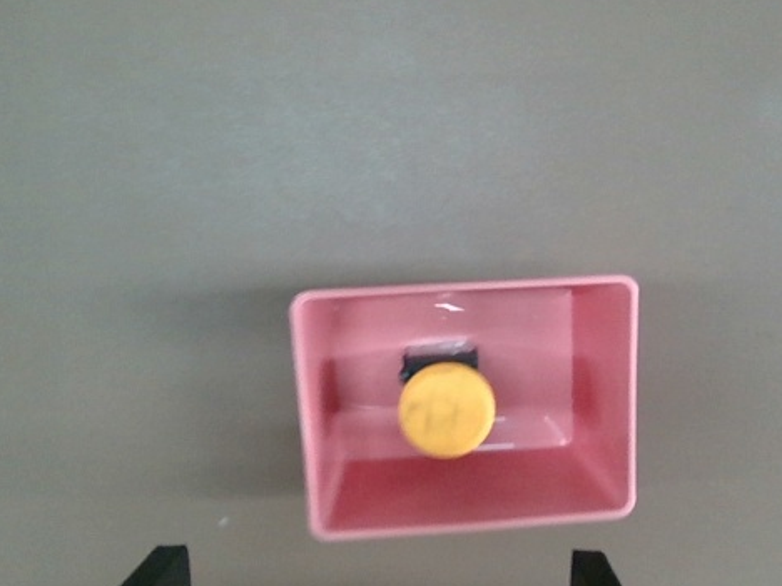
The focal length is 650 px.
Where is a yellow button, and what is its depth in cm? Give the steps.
Location: (448, 403)
Endpoints: (412, 444), (480, 376)
Apparent span = √((480 - 412)² + (444 - 376)²) = 96 px
True span ≈ 3.9 cm
Distance from the camera = focal length · true span / apparent span = 650 · 3.9 / 96 = 26.4 cm
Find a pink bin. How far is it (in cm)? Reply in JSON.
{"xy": [555, 338], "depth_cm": 34.5}
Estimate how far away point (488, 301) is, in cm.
33.9
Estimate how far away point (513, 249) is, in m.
0.337
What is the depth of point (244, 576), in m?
0.354
